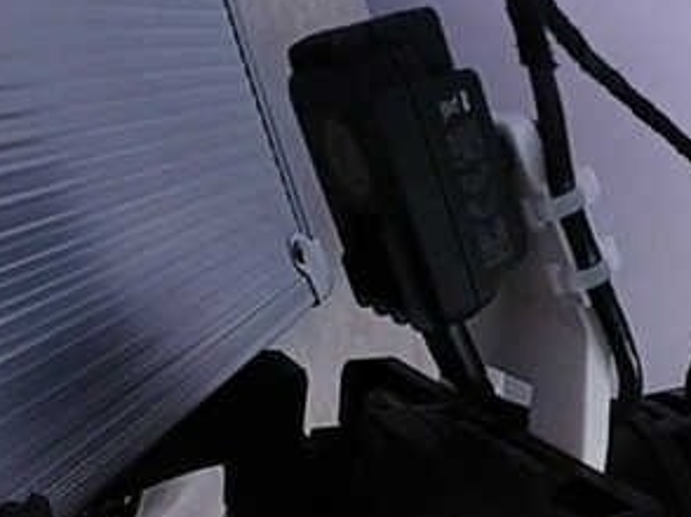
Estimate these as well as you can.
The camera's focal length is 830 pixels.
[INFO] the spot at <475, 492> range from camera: 140 millimetres
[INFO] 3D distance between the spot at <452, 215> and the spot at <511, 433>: 51 millimetres
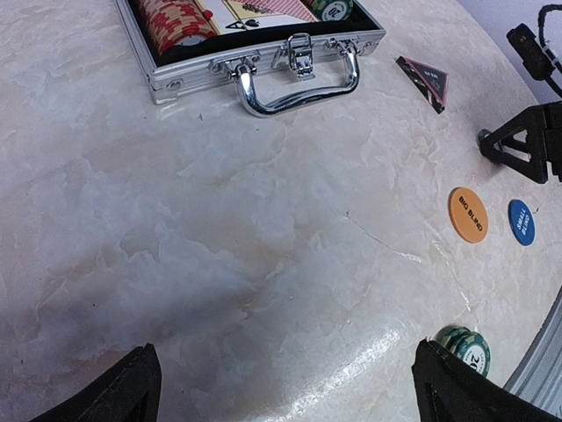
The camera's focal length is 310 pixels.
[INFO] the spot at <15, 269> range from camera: 128 millimetres
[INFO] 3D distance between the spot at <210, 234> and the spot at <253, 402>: 96 millimetres
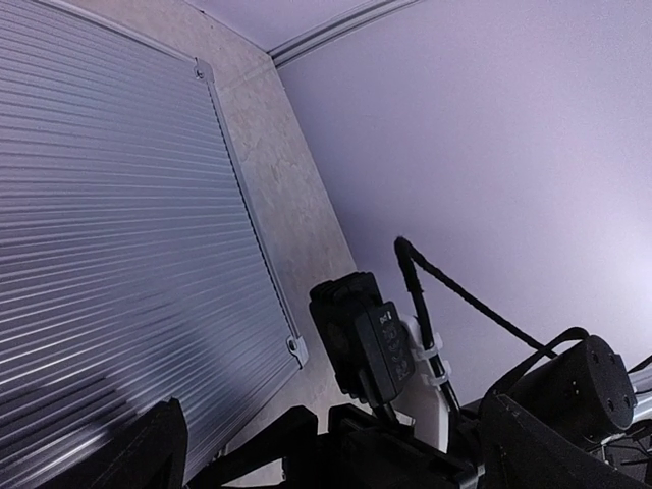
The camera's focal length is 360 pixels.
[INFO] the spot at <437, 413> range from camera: 146 millimetres
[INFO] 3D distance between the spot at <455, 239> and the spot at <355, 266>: 187 millimetres
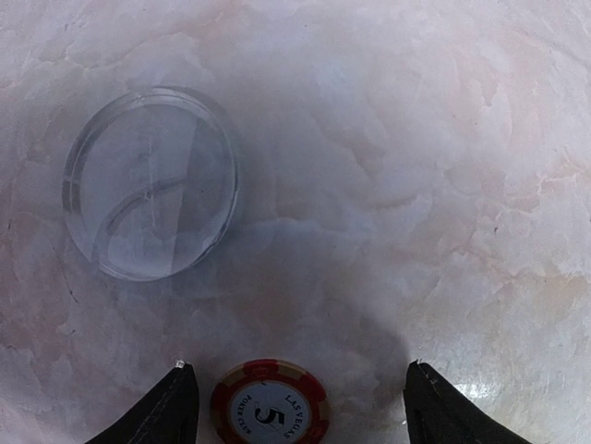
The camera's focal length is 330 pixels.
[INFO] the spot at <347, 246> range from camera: 101 millimetres
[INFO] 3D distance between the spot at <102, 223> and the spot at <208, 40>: 74 millimetres
